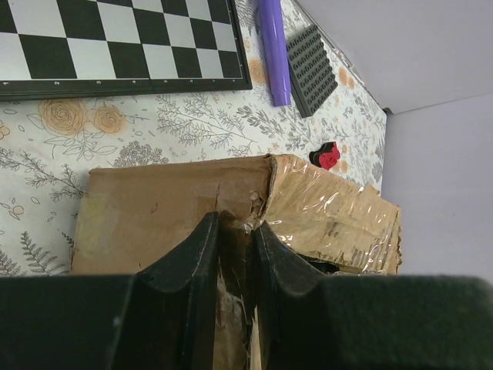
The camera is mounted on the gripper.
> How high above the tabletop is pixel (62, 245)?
0.0 centimetres.
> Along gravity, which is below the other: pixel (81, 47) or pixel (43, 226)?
Pixel (43, 226).
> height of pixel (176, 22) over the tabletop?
2.2 centimetres.
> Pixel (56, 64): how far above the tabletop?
2.1 centimetres.
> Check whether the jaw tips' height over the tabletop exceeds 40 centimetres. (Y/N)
N.
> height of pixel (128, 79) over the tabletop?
2.1 centimetres.
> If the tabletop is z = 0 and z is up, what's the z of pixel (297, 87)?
1.6 centimetres.
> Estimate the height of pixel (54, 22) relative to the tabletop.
2.2 centimetres.
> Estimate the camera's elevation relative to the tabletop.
30.5 centimetres.
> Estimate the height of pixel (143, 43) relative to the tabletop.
2.2 centimetres.
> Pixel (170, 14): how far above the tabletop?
2.2 centimetres.
